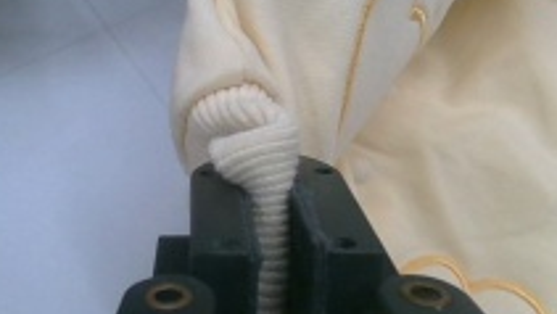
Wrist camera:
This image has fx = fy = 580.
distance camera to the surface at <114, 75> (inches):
10.7
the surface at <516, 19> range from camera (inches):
10.1
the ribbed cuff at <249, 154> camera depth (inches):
3.8
